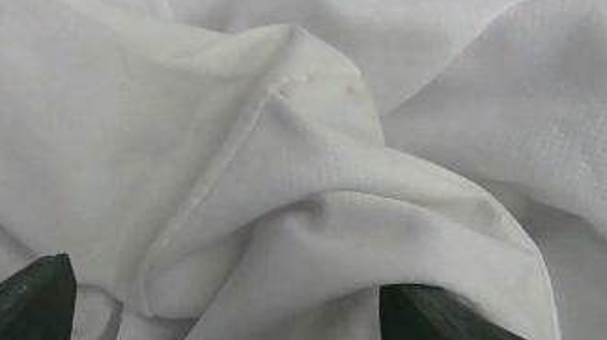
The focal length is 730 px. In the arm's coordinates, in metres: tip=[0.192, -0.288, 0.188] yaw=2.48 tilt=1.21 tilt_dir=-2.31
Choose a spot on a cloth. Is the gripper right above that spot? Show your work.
Cloth: at (269, 64)
Spot straight below the gripper: (213, 288)
Gap right in the image ~ 0.007 m
Gap up in the image ~ 0.042 m
Image right, in the arm's axes = (cos(yaw), sin(yaw)) = (cos(2.48), sin(2.48)) = (-0.789, 0.614)
Image up, in the arm's axes = (-sin(yaw), cos(yaw)) = (-0.614, -0.789)
Move = gap right * image right + gap up * image up = 0.007 * (-0.789, 0.614) + 0.042 * (-0.614, -0.789) = (-0.031, -0.029) m
Target = tip + move = (0.192, -0.288) + (-0.031, -0.029) = (0.161, -0.317) m
Length of the move = sqrt((-0.031)**2 + (-0.029)**2) = 0.042 m
Lined up (within 0.02 m)? 0.042 >= 0.02, so no
